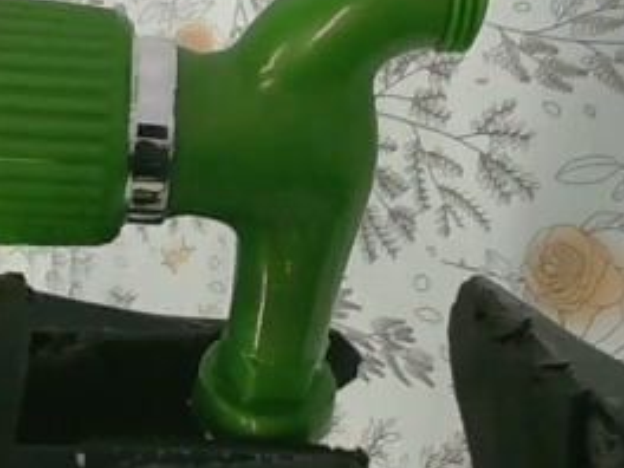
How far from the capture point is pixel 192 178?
13.3cm

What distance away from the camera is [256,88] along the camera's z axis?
133mm

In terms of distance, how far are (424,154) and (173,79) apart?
0.209 metres

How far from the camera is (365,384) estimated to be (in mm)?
342

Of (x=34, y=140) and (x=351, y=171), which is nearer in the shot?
(x=34, y=140)

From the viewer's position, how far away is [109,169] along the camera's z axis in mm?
125

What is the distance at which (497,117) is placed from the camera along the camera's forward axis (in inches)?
12.15

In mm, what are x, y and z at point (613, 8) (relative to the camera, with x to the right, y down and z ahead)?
(90, -68, 281)

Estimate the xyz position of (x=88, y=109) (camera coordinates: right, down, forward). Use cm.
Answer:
(-3.0, -1.7, 12.3)

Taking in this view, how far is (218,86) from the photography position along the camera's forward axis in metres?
0.132

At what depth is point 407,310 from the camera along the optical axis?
32.9cm

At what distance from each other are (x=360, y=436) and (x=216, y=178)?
22.4 cm

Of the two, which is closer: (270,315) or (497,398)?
(497,398)

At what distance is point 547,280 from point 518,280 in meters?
0.010

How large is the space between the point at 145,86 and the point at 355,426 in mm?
238

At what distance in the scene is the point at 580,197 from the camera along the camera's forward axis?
0.934 feet

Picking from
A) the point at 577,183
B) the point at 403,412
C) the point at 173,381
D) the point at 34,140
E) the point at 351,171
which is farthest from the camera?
the point at 403,412

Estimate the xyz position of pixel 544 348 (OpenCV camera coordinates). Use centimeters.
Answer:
(2.8, 1.4, 11.4)

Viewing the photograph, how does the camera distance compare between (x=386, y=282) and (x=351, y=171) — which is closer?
(x=351, y=171)

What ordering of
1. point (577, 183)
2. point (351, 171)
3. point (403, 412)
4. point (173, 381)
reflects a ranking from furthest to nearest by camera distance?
point (403, 412), point (577, 183), point (173, 381), point (351, 171)

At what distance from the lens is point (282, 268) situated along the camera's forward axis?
15.2 centimetres

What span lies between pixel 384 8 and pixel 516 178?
183 millimetres

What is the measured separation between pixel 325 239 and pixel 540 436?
0.165ft
